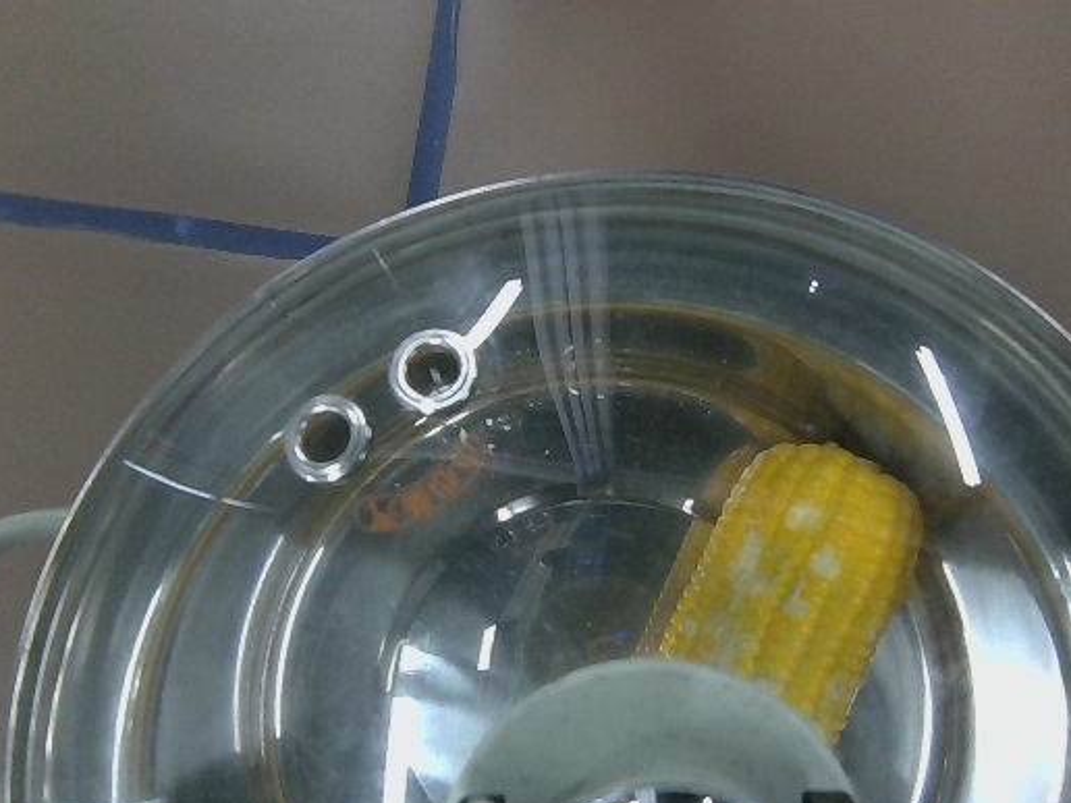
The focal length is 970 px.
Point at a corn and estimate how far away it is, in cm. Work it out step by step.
Location: (798, 569)
Endpoints: (711, 534), (888, 620)
Span in pixels = sqrt((888 - 711)^2 + (620 - 534)^2) = 197 px
Actual span ≈ 4.8 cm
Distance from the camera = focal length * actual span / span in pixels = 970 * 4.8 / 197 = 23.6 cm
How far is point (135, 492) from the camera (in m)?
0.20
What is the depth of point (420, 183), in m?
0.32
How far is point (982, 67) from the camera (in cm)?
32.6
